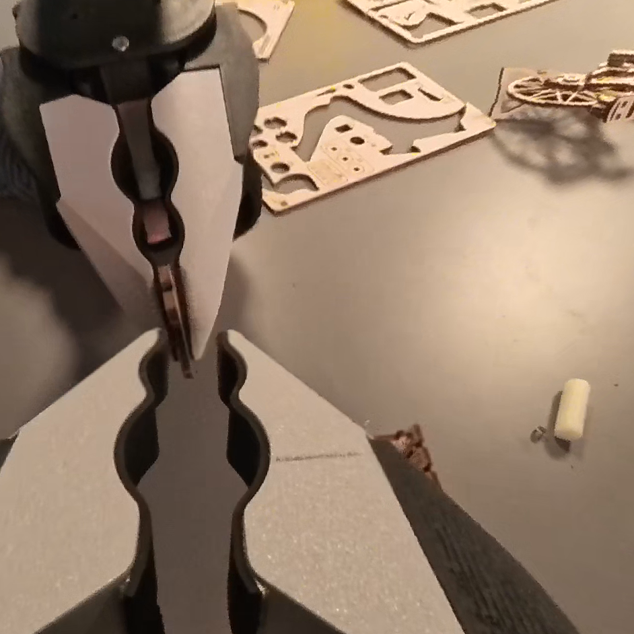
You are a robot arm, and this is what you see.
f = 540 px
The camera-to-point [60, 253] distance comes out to 27.2 centimeters.
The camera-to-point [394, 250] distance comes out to 31.2 centimeters.
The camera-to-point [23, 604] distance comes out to 5.7 centimeters.
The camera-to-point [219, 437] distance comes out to 22.1 centimeters.
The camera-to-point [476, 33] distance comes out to 47.8 centimeters.
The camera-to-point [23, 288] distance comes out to 25.3 centimeters.
